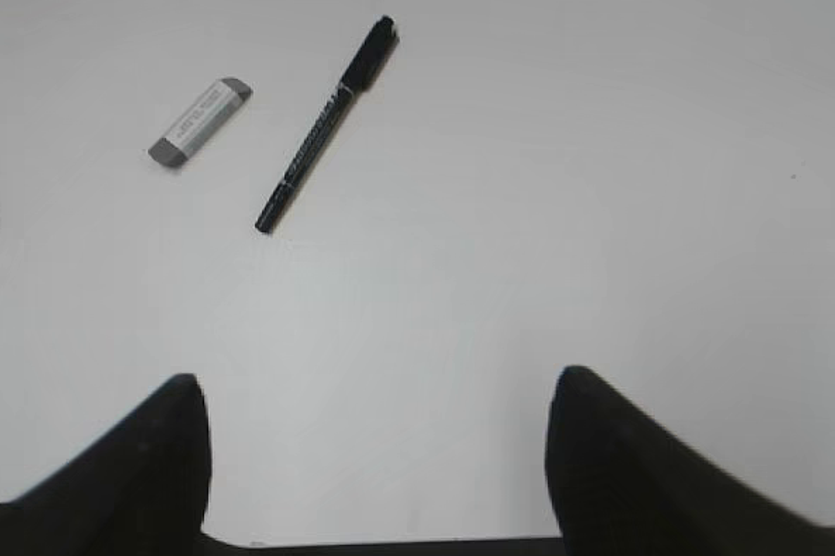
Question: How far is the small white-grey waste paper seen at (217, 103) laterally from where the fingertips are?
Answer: left by 82 mm

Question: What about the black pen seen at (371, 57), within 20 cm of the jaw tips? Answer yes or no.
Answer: no

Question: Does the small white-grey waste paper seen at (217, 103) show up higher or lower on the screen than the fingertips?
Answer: higher

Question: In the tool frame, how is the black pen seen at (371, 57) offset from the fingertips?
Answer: right by 1 mm; up by 29 mm; forward by 289 mm

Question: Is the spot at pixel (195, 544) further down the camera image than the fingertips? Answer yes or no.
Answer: yes

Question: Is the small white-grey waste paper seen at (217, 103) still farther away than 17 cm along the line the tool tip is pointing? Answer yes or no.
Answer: yes

